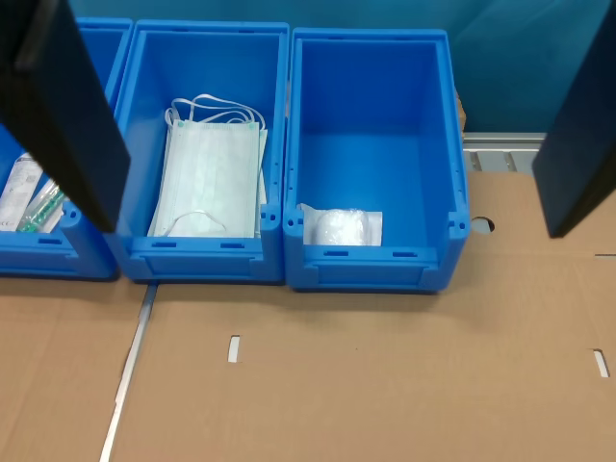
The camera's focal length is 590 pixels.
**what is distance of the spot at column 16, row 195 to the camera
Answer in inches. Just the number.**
23.8

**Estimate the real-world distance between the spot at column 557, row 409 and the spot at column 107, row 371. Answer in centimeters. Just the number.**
37.3

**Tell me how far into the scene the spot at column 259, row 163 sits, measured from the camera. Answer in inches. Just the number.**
25.1

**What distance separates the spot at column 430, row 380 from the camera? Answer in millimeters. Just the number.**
503

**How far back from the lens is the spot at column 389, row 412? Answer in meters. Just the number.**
0.483

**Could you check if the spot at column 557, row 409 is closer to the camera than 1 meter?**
Yes

